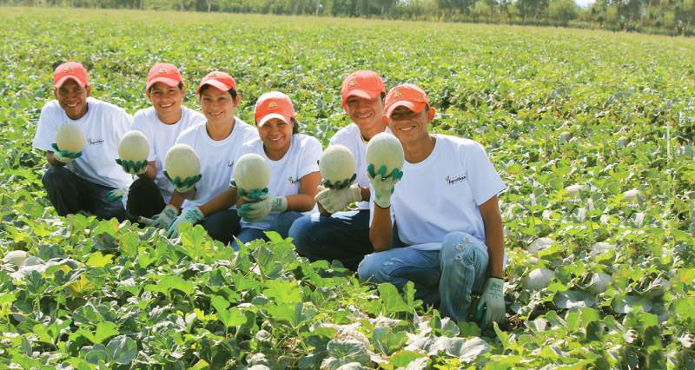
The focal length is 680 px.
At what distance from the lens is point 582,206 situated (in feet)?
14.2

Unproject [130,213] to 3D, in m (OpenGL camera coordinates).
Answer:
(-1.40, -0.18, -4.40)

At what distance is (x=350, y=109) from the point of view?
3.87 m

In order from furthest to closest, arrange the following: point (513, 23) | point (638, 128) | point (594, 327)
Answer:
point (513, 23)
point (638, 128)
point (594, 327)

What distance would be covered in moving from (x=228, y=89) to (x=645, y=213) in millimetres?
2635

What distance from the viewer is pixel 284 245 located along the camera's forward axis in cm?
302

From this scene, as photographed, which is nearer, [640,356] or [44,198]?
[640,356]

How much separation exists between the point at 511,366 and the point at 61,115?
3.85m

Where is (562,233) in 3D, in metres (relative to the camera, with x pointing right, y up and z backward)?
(1.21, -0.27, -3.82)

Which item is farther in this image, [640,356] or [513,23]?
[513,23]

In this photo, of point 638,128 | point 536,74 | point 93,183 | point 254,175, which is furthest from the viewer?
point 536,74

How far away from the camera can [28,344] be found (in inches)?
89.0

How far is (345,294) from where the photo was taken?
2936 mm

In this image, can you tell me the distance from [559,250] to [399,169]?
1.20 m

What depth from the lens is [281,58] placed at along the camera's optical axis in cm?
1316

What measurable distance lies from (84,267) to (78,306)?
0.22 meters

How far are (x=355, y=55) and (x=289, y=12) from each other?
201ft

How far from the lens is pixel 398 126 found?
3.29m

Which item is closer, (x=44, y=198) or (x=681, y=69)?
(x=44, y=198)

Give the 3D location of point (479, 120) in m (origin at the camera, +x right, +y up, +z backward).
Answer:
(1.39, 0.68, -7.11)

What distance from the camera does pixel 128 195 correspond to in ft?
14.3

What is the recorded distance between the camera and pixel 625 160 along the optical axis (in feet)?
18.0

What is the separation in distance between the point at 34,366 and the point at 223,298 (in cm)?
67
